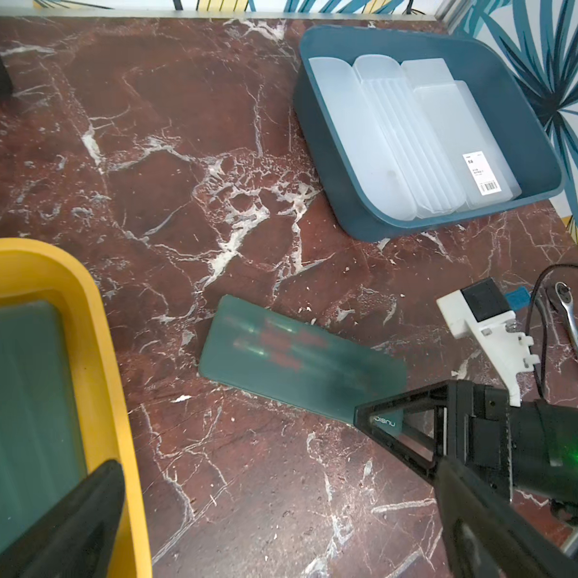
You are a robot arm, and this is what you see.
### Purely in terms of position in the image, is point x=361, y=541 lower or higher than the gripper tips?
lower

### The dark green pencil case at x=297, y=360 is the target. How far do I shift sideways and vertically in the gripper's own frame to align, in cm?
right 1.7 and down 10.4

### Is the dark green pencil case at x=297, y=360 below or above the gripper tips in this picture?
above

